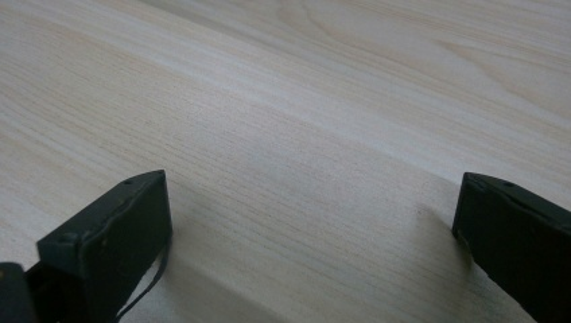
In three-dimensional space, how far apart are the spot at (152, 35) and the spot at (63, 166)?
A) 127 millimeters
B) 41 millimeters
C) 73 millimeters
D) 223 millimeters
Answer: C) 73 millimeters
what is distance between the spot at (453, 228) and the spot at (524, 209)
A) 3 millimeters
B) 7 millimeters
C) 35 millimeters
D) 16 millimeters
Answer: C) 35 millimeters
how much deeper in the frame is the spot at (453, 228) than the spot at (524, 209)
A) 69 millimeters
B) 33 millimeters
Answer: B) 33 millimeters
